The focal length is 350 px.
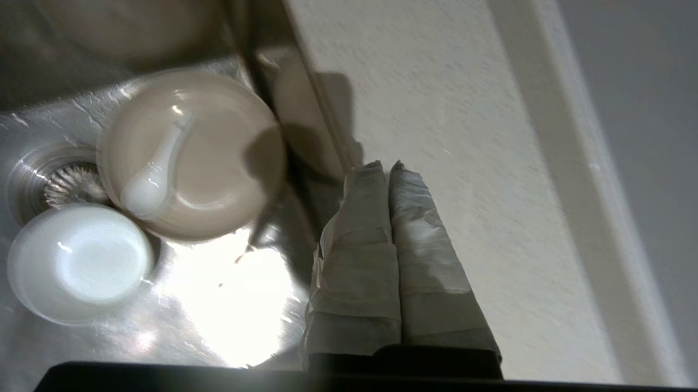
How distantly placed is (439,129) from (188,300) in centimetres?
35.5

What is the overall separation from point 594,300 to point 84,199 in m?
0.54

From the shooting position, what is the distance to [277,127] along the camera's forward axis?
447 mm

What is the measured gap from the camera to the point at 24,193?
394 millimetres

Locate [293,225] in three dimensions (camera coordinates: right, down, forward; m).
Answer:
(-0.075, 0.036, 0.461)

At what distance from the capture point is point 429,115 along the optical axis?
0.27 metres

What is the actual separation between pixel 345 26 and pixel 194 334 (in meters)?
0.38

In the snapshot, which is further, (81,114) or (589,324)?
(81,114)

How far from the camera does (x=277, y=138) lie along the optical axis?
0.45m

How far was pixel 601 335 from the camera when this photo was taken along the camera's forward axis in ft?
0.94

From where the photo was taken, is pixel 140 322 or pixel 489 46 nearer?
pixel 489 46

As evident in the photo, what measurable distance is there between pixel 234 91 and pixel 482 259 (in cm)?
34.5

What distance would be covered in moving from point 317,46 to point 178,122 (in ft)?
0.83

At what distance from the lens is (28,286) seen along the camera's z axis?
0.36 m

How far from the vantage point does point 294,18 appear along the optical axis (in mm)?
250

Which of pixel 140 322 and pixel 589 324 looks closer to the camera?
pixel 589 324

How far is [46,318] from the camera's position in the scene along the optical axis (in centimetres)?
39.1

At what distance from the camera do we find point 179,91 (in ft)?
1.38

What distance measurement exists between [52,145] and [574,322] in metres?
0.57

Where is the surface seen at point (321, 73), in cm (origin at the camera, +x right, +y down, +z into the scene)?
(-2.1, -8.9, 25.1)

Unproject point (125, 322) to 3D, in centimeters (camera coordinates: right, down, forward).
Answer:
(-26.4, 14.7, 40.9)
